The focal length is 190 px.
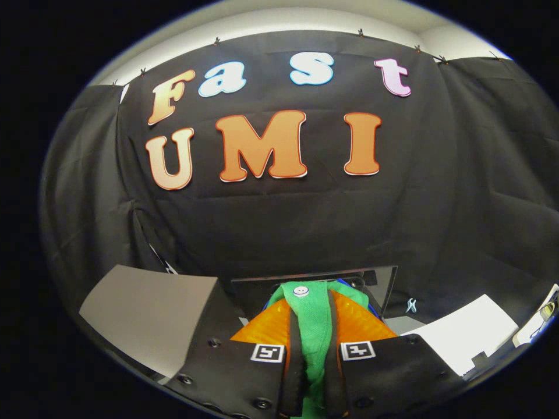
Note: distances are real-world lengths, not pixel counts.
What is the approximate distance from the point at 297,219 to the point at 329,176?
0.841 feet

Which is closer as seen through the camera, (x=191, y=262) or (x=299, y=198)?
(x=299, y=198)

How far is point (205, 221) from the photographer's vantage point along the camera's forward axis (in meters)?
0.88

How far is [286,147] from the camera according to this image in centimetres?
73.3

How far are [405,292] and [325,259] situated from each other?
747mm

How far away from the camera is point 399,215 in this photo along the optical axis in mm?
805

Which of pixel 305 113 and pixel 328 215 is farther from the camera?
pixel 328 215

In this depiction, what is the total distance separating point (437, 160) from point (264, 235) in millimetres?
999

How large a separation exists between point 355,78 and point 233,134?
0.63 metres

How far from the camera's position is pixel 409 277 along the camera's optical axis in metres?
0.92

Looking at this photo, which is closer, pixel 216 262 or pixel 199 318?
pixel 199 318

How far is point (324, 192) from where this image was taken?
79.1cm

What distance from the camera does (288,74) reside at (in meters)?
0.62

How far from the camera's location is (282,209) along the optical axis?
0.83m

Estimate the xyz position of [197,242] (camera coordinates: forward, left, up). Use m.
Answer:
(0.944, 0.456, -0.202)

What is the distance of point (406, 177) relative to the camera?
74.1 centimetres

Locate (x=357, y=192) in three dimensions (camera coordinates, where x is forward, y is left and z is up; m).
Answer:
(0.783, -0.343, 0.090)

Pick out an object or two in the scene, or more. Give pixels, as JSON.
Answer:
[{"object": "green knit garment", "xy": [313, 331]}, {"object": "white button", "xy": [301, 291]}]
